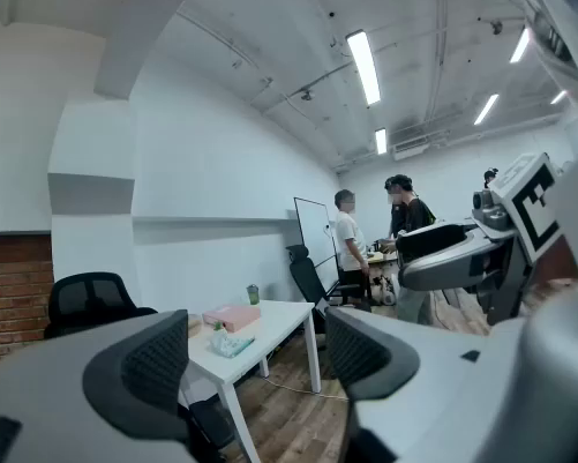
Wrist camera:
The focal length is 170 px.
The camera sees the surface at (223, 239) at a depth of 141.8 cm.
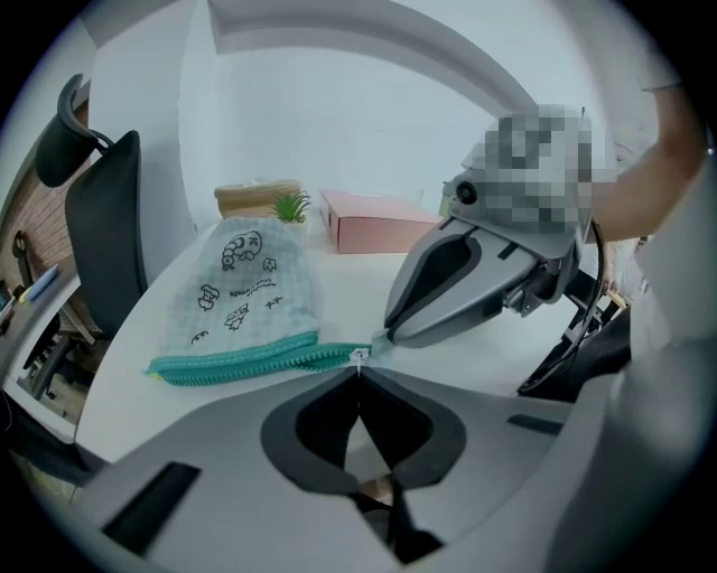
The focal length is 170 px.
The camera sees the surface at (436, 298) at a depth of 9.8 cm.
